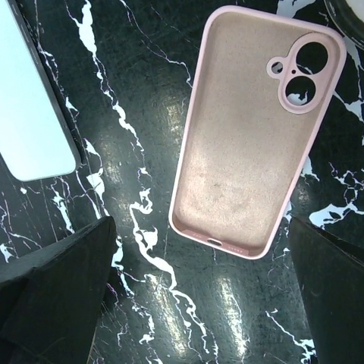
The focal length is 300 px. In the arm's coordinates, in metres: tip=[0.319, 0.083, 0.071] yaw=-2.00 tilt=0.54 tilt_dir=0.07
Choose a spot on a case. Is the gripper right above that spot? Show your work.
Case: at (251, 129)
Spot straight below the gripper: (226, 180)
Offset right in the picture ~ 0.016 m
Offset up in the picture ~ 0.036 m
Picture right, in the arm's axes = (cos(yaw), sin(yaw)) = (cos(-2.00), sin(-2.00)) = (-0.416, -0.909)
Picture up, in the arm's axes = (-sin(yaw), cos(yaw)) = (0.909, -0.416)
Move = offset right * picture right + offset up * picture up = 0.016 * (-0.416, -0.909) + 0.036 * (0.909, -0.416) = (0.026, -0.030) m
Target = tip + move = (0.319, 0.083) + (0.026, -0.030) = (0.345, 0.053) m
Distance to move = sqrt(0.026**2 + (-0.030)**2) = 0.040 m
Lined up (within 0.02 m)? 0.040 >= 0.02, so no
